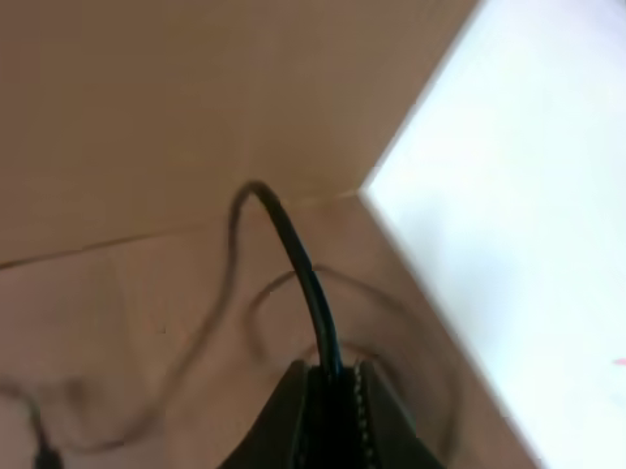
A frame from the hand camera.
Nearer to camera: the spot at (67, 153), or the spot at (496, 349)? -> spot at (67, 153)
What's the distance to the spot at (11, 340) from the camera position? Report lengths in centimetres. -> 38.1
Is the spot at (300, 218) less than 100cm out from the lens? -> yep
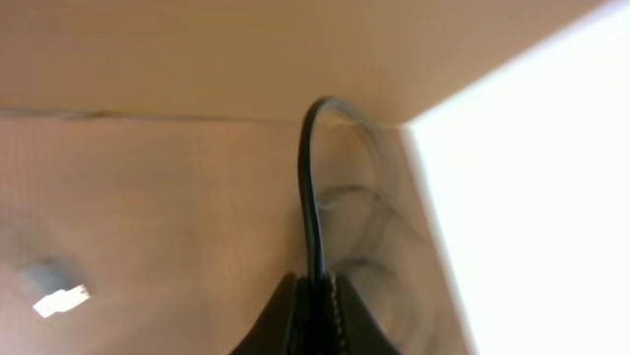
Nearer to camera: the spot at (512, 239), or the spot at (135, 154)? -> spot at (135, 154)
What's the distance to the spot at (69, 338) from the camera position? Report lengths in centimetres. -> 24.6
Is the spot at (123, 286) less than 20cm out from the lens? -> nope
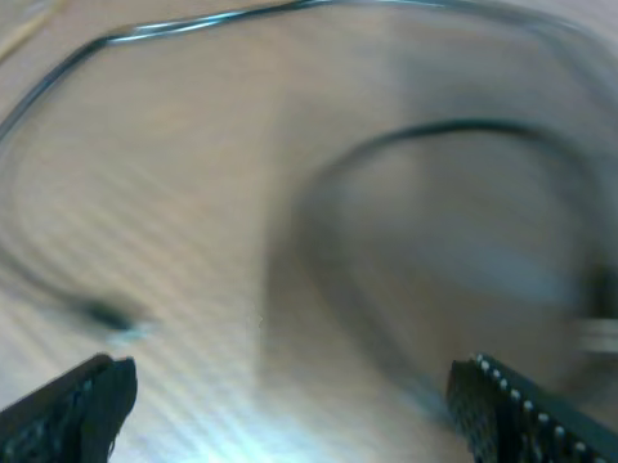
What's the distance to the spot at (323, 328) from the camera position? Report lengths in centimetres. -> 18.1
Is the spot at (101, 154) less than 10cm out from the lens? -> nope
